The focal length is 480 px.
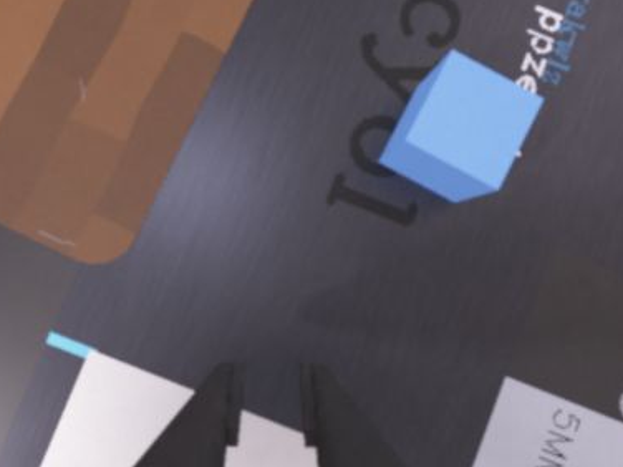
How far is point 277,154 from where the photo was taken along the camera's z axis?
0.441 ft

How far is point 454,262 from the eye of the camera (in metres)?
0.139

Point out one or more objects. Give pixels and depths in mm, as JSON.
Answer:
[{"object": "cube", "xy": [461, 129], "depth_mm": 115}]

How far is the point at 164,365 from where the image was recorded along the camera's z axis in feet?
0.419

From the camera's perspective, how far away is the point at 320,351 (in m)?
0.133

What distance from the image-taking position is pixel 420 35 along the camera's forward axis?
0.463 feet

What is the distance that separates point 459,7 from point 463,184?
57 mm

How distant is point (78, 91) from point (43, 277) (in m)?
0.052

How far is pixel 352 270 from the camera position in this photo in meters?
0.135

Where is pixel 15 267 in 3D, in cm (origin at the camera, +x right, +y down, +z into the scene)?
(-8.0, 0.9, 12.5)

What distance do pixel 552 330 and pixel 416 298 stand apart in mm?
39

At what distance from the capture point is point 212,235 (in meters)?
0.131

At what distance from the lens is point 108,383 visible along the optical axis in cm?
12.6

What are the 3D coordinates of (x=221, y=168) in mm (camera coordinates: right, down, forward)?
(-25, -18, 133)
